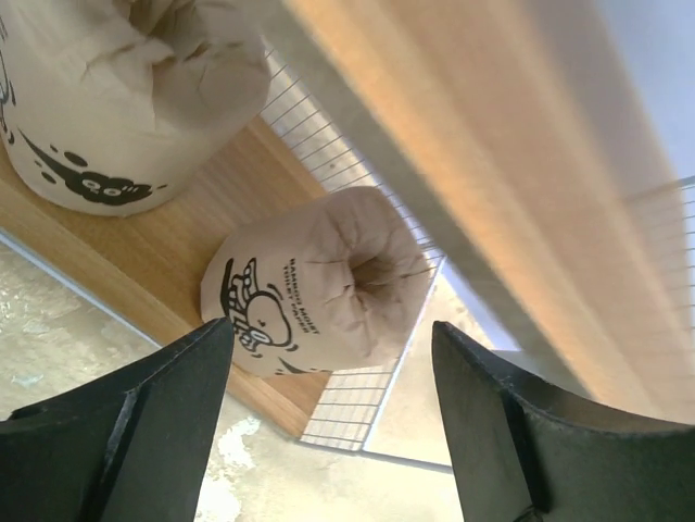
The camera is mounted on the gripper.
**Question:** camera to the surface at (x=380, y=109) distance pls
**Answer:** 6.9 cm

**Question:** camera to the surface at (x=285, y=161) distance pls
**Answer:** 35.6 cm

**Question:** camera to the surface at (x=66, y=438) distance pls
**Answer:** 6.3 cm

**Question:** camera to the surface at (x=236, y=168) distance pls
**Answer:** 32.2 cm

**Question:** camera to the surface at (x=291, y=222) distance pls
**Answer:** 23.1 cm

